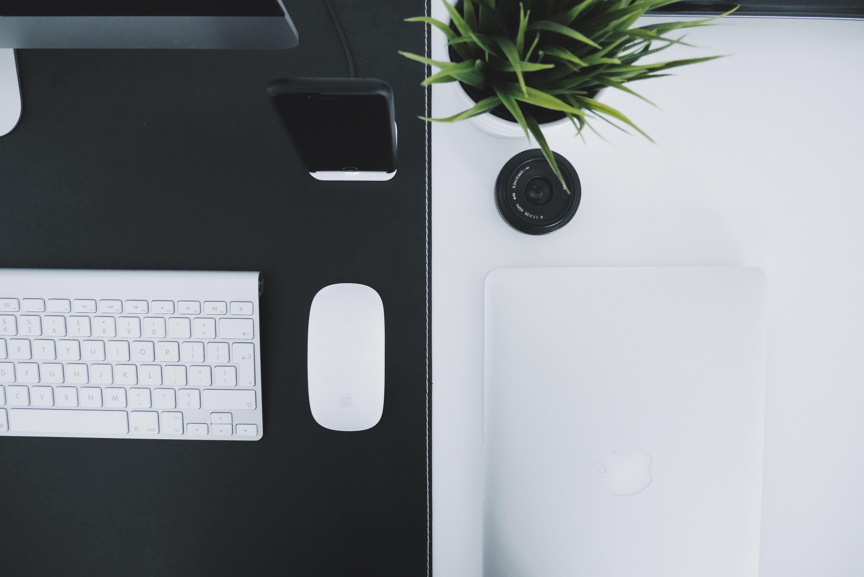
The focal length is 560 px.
[request] The apple magic mouse seen at (346, 357): how long? A rough figure will do.
[reply] 4 in
[request] Could a parallel gripper set to 5 in close around the apple magic mouse seen at (346, 357)? Yes or no?
[reply] yes
[request] Tell which is farther away: the black smartphone seen at (339, 125) or the keyboard key seen at (68, 421).
[reply] the keyboard key
[request] open gripper how much for the black smartphone seen at (339, 125)? A rough figure will do.
[reply] 3 in
[request] Test: the black camera lens seen at (536, 193) width greater than 2 in? Yes or no?
[reply] yes
[request] how big is the keyboard key seen at (68, 421) lengthwise
A rough figure will do.
[reply] 4 in
[request] How far does the black camera lens seen at (536, 193) sit from the keyboard key seen at (68, 421)? A rough figure will do.
[reply] 16 in
